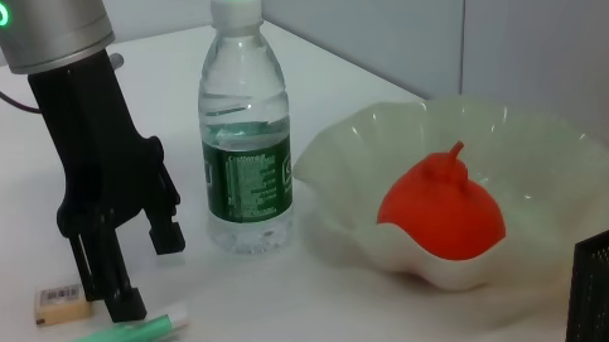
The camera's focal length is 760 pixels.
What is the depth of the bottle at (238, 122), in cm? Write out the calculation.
True size ≈ 5.8 cm
Edges: (200, 124), (289, 120)
Size in the image = √((289 − 200)² + (124 − 120)²) = 89 px
Depth = focal length × true size / size in the image = 760 × 5.8 / 89 = 49.5 cm
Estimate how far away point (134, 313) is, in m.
0.432
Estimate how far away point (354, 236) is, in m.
0.458
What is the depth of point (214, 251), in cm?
52.9
